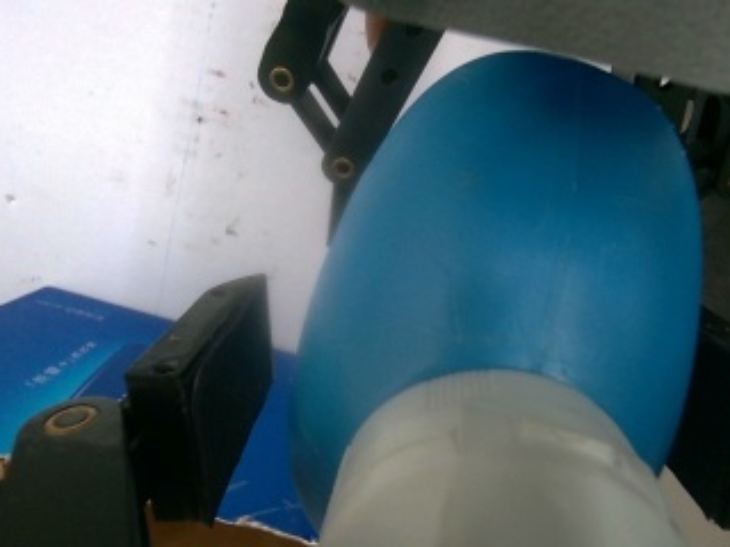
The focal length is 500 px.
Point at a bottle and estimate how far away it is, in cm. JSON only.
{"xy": [500, 336], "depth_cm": 6.7}
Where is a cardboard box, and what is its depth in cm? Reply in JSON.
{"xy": [46, 349], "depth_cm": 28.8}
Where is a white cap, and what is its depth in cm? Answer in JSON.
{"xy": [489, 461], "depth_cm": 5.1}
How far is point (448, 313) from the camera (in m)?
0.068
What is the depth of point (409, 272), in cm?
7.2
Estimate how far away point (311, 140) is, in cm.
32.8
